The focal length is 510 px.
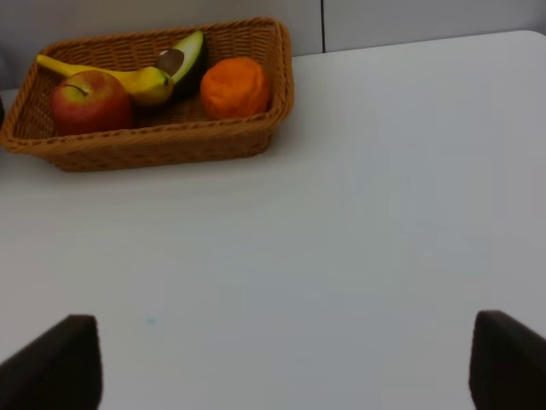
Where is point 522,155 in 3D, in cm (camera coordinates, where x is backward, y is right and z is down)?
(-50.3, 24.2, -5.2)

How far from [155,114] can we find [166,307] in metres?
0.246

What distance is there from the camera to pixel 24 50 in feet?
2.096

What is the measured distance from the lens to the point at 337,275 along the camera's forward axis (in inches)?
17.11

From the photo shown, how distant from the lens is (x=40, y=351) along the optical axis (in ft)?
0.318

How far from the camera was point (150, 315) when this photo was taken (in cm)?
43.0

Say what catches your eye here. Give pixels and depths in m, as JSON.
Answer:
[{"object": "apple", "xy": [86, 102], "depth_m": 0.500}, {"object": "tan basket", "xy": [154, 149], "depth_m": 0.512}]

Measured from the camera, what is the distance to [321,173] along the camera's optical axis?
1.695ft

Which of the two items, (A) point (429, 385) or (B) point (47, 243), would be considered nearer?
(A) point (429, 385)

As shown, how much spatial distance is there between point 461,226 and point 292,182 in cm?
16.3

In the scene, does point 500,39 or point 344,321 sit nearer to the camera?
point 344,321

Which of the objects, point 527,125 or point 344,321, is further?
point 527,125

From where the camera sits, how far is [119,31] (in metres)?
0.625

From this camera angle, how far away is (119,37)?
603 millimetres

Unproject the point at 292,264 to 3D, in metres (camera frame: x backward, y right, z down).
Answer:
(-0.447, 0.017, 0.049)

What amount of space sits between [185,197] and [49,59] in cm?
23.3

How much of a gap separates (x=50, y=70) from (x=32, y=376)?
0.566m

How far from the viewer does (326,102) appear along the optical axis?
1.944 feet
